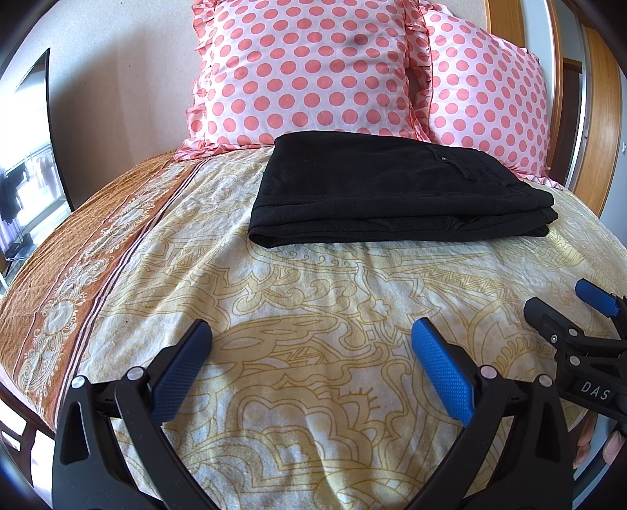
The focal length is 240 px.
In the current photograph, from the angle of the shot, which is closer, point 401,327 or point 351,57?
point 401,327

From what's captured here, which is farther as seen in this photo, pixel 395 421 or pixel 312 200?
pixel 312 200

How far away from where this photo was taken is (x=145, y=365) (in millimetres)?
92

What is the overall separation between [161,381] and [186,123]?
63.3 centimetres

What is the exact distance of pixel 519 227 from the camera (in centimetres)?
15.9

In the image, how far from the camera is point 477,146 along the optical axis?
380mm

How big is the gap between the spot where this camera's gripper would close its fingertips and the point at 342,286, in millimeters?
26

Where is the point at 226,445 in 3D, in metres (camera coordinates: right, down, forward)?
(-0.035, 0.075, 0.069)

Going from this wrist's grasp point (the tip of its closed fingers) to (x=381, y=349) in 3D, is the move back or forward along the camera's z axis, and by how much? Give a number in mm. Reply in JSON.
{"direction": "back", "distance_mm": 25}

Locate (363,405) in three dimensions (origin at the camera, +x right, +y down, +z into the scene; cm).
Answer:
(2.1, 6.2, 8.5)

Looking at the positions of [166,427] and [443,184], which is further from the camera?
[443,184]

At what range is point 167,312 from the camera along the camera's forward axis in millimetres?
117

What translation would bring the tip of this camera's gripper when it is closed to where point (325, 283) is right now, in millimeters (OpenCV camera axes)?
(8, -20, 9)

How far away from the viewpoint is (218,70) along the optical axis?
0.339 m

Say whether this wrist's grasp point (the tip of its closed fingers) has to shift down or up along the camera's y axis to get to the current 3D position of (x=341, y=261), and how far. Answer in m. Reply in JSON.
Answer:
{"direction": "up", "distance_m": 0.032}

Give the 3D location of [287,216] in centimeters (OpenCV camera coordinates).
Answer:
(-1.7, -2.7, 15.7)

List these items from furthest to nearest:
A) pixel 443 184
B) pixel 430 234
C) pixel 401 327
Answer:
pixel 443 184
pixel 430 234
pixel 401 327

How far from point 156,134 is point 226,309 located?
0.640 meters

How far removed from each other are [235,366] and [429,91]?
1.944 ft

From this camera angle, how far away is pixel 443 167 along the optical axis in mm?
238

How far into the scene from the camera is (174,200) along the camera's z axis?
0.239 meters

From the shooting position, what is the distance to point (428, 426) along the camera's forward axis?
7.4 centimetres

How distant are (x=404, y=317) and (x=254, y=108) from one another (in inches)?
16.33

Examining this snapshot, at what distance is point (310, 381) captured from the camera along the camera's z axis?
0.094 metres

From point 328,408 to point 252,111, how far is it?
44.5 centimetres

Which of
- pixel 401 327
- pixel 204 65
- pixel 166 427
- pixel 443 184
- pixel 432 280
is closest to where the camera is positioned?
pixel 166 427

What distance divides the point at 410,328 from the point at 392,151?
244mm
